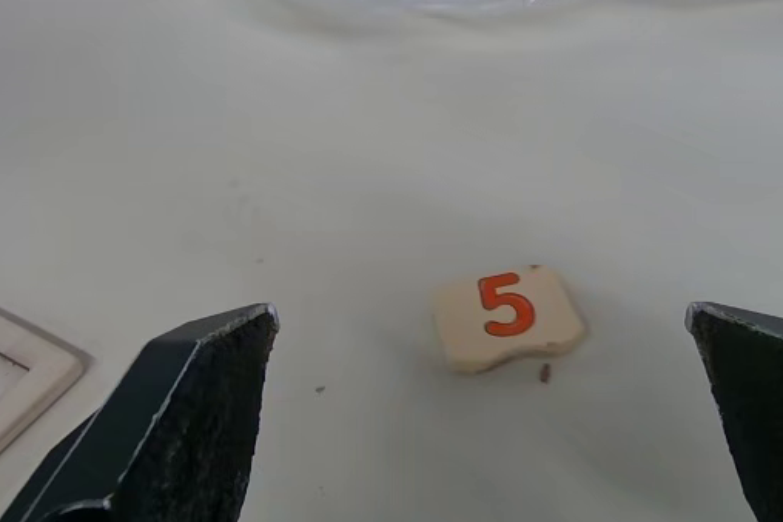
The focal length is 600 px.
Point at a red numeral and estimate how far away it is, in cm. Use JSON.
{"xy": [490, 285], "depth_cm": 16.2}
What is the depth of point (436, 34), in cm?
25.8
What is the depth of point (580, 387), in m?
0.143
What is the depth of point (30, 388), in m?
0.143
